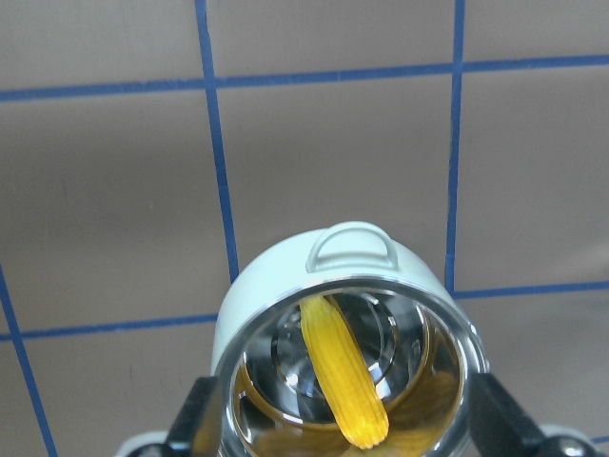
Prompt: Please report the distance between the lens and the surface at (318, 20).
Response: 15.9 inches

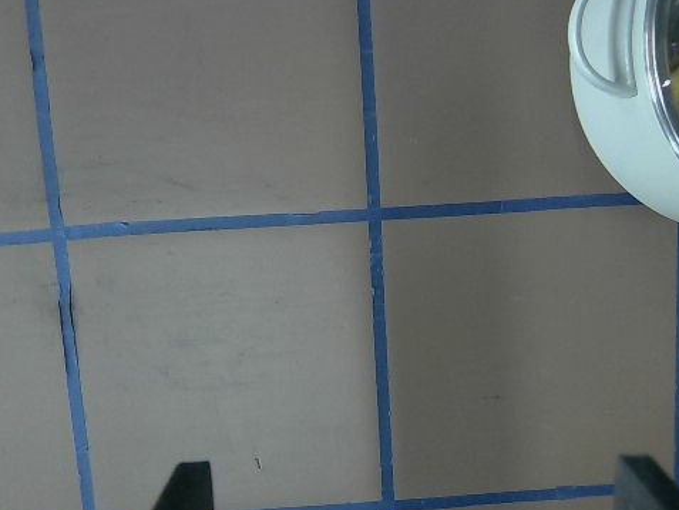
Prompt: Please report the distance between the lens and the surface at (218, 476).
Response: 21.1 inches

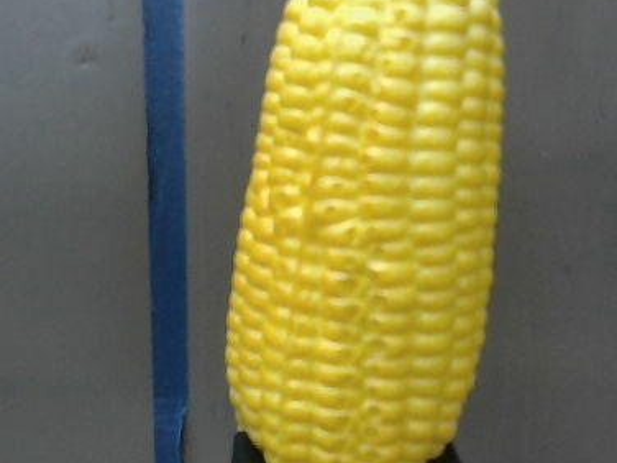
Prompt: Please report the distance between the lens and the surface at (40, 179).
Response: 7.7 inches

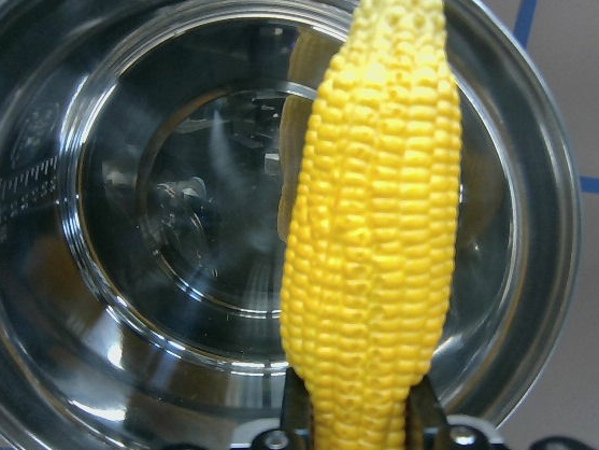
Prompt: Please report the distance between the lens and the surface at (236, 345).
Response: 11.7 inches

